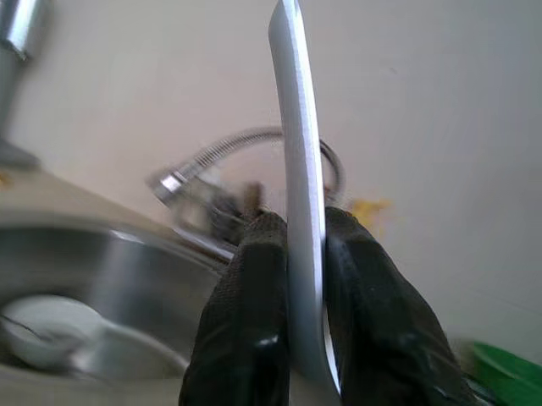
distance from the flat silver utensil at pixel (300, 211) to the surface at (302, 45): 0.041 m
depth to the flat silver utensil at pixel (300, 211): 0.076 m
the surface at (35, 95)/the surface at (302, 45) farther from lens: the surface at (35, 95)
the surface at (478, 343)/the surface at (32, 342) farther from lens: the surface at (478, 343)
